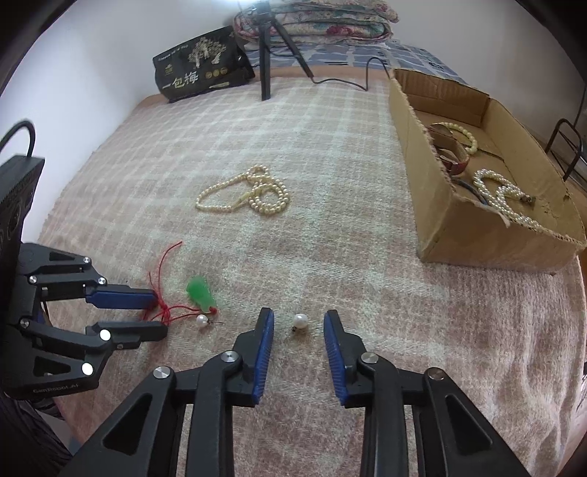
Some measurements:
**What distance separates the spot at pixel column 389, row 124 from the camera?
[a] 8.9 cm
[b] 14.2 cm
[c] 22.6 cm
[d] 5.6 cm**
c

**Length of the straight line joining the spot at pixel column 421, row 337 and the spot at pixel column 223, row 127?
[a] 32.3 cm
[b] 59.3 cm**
a

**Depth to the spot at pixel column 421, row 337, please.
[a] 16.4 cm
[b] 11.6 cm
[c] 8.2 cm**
b

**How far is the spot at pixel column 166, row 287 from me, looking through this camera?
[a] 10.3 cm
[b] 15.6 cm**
b

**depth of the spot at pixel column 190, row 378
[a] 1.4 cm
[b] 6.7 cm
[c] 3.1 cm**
b

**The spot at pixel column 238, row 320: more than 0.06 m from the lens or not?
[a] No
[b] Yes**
b

